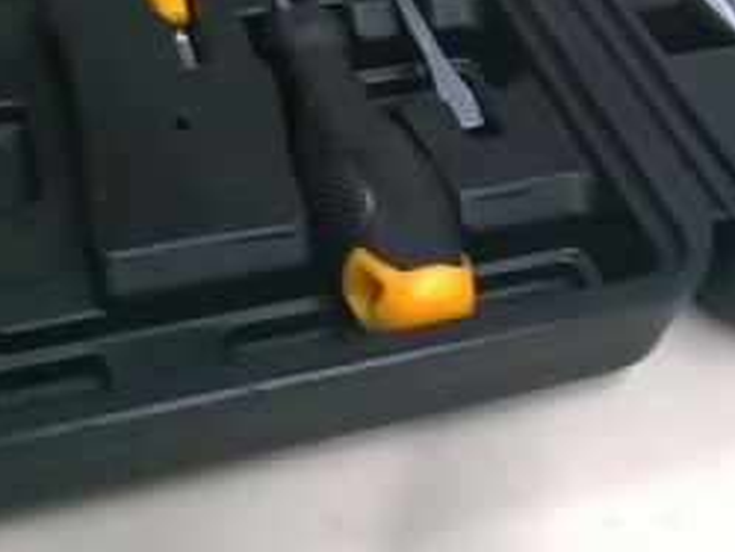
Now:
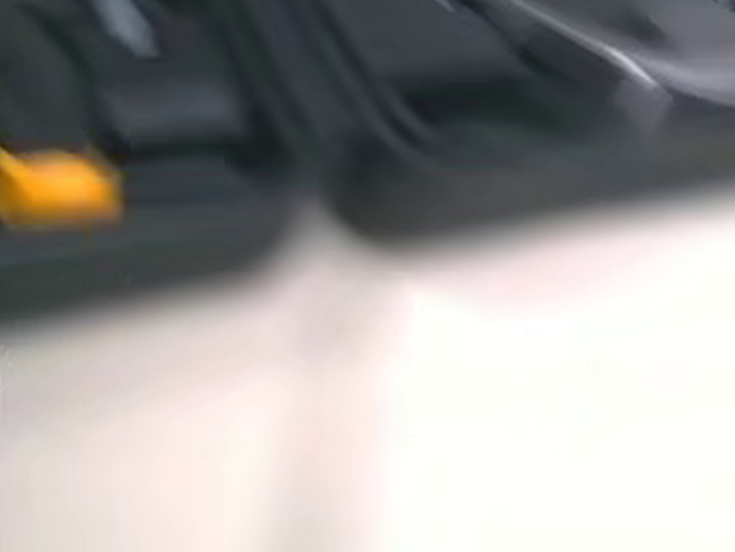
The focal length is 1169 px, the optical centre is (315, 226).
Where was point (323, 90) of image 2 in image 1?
[676, 171]
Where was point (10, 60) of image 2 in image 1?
[360, 150]
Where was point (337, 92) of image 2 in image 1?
[691, 173]
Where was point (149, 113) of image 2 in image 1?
[499, 200]
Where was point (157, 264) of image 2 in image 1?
[524, 364]
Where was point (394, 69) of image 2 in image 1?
out of view
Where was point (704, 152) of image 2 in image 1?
out of view
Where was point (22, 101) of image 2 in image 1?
[377, 195]
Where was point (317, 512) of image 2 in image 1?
out of view
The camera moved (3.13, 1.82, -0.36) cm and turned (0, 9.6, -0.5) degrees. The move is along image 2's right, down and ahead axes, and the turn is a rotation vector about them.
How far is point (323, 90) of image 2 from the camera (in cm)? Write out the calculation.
In image 1: (676, 171)
Lens distortion: small
Corrected for the turn = (676, 171) rotated by (0, -9.6, 0.5) degrees = (471, 175)
Disparity in x = 471 − 323 = 148 px
Pixels from centre = 471 − 315 = 156 px
Depth = (focal length × move right − pixels from centre × move ahead) / disparity = (1169 × 3.13 − 156 × (-0.36)) / 148 = (3658.97 − (-56.16)) / 148 = 3715.13 / 148 = 25.1 cm
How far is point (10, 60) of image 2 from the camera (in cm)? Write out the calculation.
In image 1: (360, 150)
Lens distortion: small
Corrected for the turn = (360, 150) rotated by (0, -9.6, 0.5) degrees = (164, 149)
Disparity in x = 164 − 10 = 154 px
Pixels from centre = 164 − 315 = -151 px
Depth = (focal length × move right − pixels from centre × move ahead) / disparity = (1169 × 3.13 − (-151) × (-0.36)) / 154 = (3658.97 − 54.36) / 154 = 3604.61 / 154 = 23.4 cm
